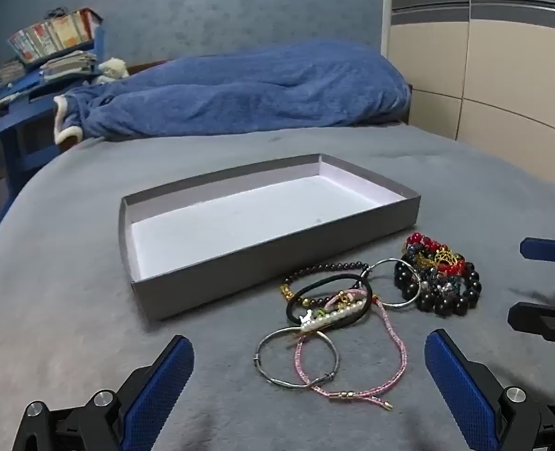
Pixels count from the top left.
How much distance lies between the spot at pixel [80, 132] and the spot at pixel [168, 53], point to point in inches? Return JSON. -> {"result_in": 38.8}
Do you think the spot at pixel [168, 53] or the spot at pixel [499, 195] is closer to the camera? Return JSON. -> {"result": "spot at pixel [499, 195]"}
Estimate depth: the spot at pixel [414, 48]. In inches, please. Return JSON. -> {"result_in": 60.1}
What's the camera's distance to the spot at pixel [363, 43] in inches? Return JSON. -> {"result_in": 69.9}
Is the spot at pixel [80, 132] less than 75 inches out from the lens? Return JSON. -> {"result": true}
distance from camera to the spot at pixel [492, 311] in inches? Return JSON. -> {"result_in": 6.9}
Give me the direct distance from the spot at pixel [414, 48] to the spot at pixel [499, 195]. In inches, please. Return JSON. -> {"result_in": 66.3}
